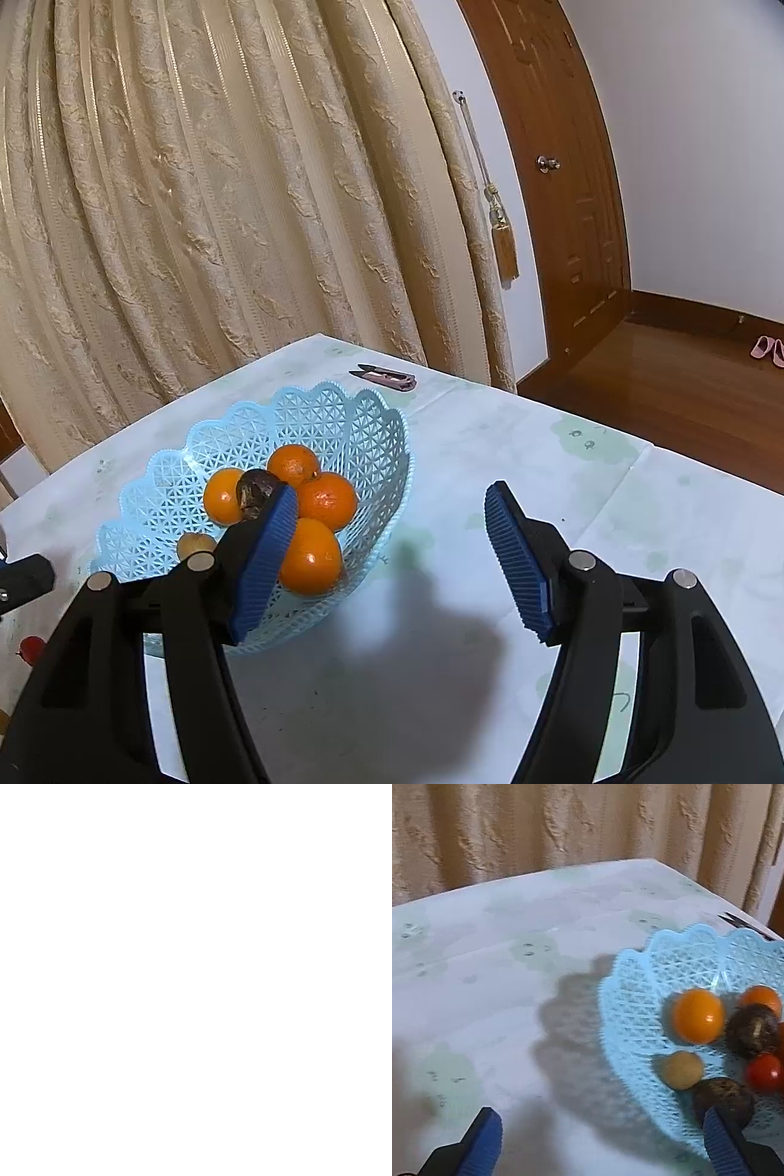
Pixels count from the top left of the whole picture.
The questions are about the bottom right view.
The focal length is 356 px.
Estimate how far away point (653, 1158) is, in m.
0.20
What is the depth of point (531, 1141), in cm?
20.0
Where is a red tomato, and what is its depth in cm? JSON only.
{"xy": [764, 1071], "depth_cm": 21.6}
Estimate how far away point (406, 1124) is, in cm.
19.8
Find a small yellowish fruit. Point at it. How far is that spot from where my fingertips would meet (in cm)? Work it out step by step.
Where the fingertips would meet: pixel (602, 1111), depth ≈ 13.1 cm
Small yellowish fruit: pixel (681, 1069), depth ≈ 21.8 cm
Ahead = object depth − fingertip depth = 21.8 − 13.1 = 8.7 cm
Right of the fingertips ≈ 5.0 cm
Down from the fingertips ≈ -0.3 cm
Straight-line distance = √(ahead² + right² + down²) = √(8.7² + 5.0² + (-0.3)²) = 10.0 cm
